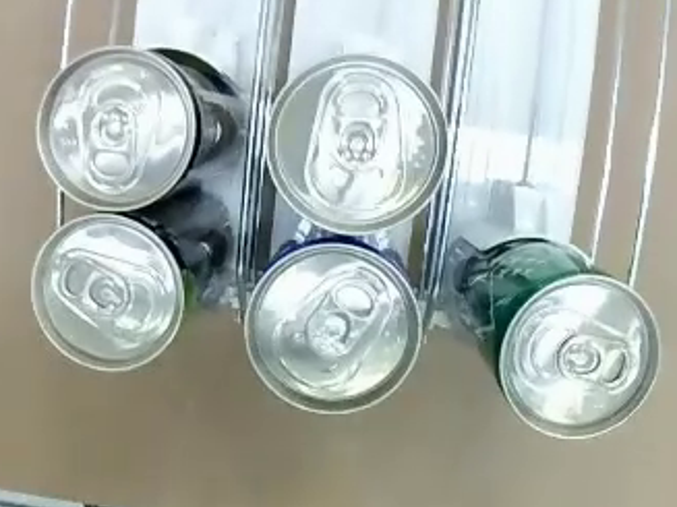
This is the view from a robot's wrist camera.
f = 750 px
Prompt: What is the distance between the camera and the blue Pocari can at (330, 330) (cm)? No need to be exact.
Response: about 22 cm

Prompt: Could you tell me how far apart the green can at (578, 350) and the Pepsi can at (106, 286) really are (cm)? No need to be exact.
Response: about 15 cm

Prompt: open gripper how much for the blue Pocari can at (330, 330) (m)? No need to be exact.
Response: about 0.05 m

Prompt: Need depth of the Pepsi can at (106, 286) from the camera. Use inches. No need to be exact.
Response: about 9 in

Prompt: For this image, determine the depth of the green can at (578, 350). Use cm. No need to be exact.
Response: about 22 cm

